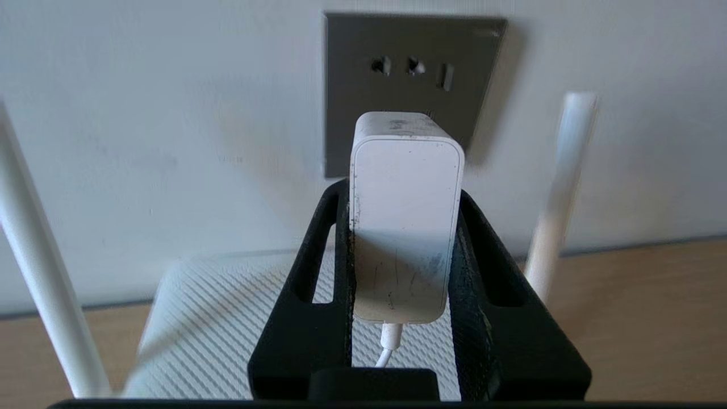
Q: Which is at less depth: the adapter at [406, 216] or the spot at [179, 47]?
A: the adapter at [406, 216]
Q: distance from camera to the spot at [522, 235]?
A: around 29.4 centimetres
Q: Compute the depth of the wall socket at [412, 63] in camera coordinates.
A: around 18.3 centimetres
